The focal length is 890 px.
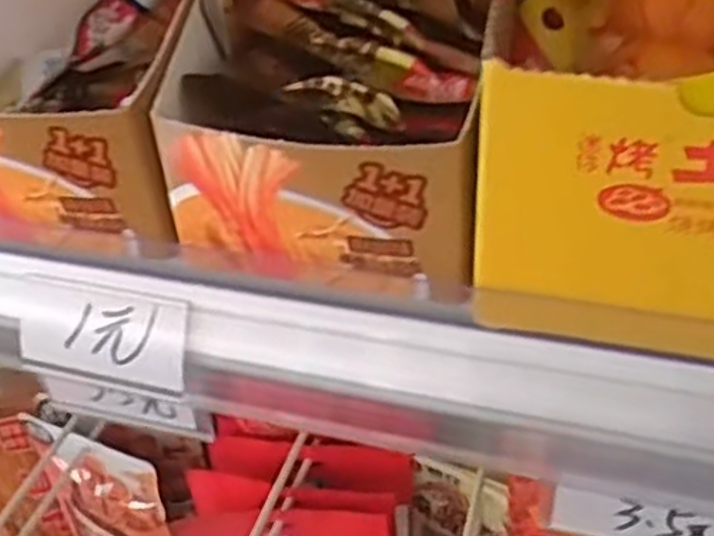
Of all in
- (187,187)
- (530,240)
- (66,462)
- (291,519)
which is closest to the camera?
(530,240)

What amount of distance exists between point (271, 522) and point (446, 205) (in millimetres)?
489

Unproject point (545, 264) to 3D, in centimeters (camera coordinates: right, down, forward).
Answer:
(5.6, -0.1, 26.6)

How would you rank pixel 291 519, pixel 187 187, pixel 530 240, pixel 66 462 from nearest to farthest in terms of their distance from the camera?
pixel 530 240 < pixel 187 187 < pixel 291 519 < pixel 66 462

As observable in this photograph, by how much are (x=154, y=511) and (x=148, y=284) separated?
509mm

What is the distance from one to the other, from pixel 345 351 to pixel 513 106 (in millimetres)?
110

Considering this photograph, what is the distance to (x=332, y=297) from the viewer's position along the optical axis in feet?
0.99

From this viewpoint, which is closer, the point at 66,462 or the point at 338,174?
the point at 338,174

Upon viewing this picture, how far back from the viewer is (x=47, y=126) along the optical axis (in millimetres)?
288

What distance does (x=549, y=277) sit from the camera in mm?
268

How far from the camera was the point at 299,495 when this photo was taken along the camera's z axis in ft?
2.28

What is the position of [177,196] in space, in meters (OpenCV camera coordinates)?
(-0.061, -0.024, 0.298)

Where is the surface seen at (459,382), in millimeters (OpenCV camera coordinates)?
(33, 38, 292)

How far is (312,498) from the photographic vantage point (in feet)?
2.26

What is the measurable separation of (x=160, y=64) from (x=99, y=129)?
0.095 ft

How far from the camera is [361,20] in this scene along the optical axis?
32.9 centimetres

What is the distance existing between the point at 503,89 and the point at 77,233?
17.0cm

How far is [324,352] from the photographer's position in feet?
1.00

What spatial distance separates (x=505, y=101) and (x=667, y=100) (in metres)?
0.04

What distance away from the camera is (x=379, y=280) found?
11.44 inches

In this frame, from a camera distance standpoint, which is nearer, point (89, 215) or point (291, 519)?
point (89, 215)

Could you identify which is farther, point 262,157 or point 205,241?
point 205,241

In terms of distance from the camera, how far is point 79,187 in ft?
0.99
